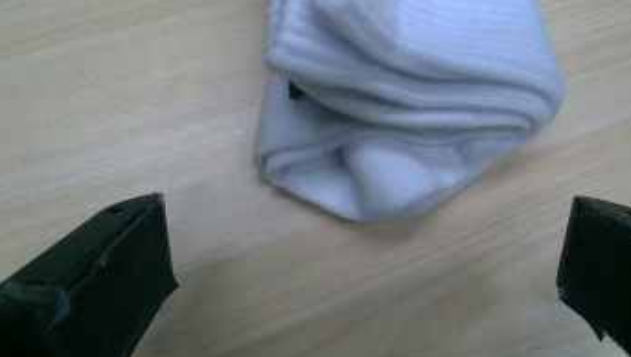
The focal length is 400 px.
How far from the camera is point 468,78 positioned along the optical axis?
90mm

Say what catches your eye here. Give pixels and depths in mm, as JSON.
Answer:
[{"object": "folded white sock", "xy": [407, 87], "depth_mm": 88}]

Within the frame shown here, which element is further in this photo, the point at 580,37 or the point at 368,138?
the point at 580,37

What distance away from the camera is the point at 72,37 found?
13.0cm

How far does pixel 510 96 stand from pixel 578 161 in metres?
0.045

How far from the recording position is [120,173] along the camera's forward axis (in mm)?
117

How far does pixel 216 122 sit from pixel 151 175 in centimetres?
2.4

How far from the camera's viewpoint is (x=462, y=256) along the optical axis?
11.1cm

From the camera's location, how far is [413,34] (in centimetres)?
8.5

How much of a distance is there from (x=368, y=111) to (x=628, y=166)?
0.291 feet

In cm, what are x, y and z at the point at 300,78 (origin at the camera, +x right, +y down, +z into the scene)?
(-0.3, -2.1, 8.5)

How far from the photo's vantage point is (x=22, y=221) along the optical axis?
113mm

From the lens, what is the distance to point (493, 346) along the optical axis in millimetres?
104

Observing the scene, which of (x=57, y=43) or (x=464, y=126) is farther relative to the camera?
(x=57, y=43)

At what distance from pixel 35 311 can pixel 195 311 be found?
0.182 feet

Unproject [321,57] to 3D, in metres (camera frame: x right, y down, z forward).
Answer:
(0.001, -0.025, 0.082)

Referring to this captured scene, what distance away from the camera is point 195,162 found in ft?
0.388
